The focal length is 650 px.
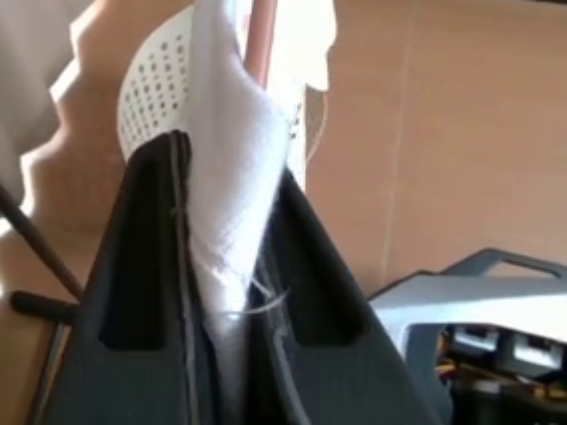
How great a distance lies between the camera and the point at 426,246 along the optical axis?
142.4cm

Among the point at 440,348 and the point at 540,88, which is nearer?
the point at 440,348

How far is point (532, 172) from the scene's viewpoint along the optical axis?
148.9 centimetres

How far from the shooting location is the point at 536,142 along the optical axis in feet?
4.975

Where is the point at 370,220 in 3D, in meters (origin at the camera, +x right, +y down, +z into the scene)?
(0.175, 0.014, 1.444)

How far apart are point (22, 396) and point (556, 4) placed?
149.5 centimetres

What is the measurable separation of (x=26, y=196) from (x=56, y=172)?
0.283 ft

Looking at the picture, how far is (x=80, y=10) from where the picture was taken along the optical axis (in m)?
1.457

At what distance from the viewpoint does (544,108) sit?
5.081ft

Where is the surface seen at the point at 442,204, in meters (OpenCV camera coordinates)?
(0.324, -0.020, 1.458)

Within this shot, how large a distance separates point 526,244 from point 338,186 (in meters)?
0.385

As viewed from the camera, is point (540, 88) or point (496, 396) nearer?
point (496, 396)

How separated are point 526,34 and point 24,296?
1.284 m

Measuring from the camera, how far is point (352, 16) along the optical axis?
163.3cm

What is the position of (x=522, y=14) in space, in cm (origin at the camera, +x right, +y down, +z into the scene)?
(55.2, -47.2, 164.6)

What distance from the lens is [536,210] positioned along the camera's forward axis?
1458 millimetres

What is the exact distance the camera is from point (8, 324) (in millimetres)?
1268

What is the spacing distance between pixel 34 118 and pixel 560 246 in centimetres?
110.2

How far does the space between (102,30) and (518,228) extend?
1.025 m

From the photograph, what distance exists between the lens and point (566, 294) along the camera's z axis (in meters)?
1.118
